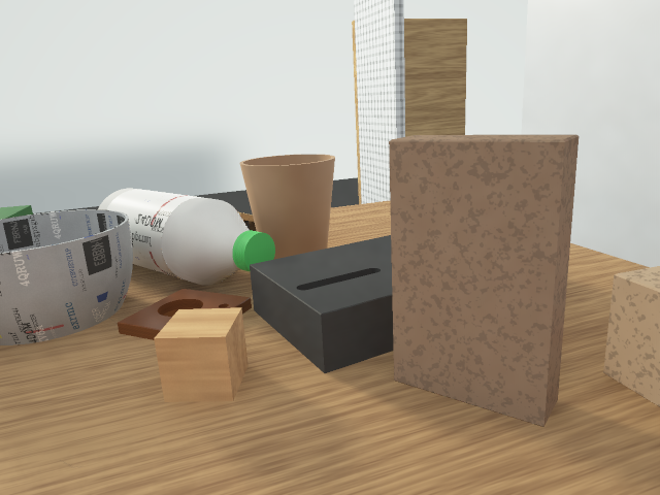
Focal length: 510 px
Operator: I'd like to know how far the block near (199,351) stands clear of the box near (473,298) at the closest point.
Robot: approximately 0.079 metres
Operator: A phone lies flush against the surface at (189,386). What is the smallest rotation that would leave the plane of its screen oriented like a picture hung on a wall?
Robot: approximately 0°
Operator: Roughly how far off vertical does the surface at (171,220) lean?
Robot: approximately 42°
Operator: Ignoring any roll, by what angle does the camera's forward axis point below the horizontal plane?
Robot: approximately 16°
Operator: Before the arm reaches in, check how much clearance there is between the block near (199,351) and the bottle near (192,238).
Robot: approximately 0.089 metres
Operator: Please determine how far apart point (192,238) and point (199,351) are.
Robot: approximately 0.150 metres
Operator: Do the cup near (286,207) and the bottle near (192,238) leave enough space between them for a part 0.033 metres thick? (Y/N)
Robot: N
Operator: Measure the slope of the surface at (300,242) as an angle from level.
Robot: approximately 82°
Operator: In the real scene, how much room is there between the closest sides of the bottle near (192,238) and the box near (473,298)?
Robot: approximately 0.141 metres
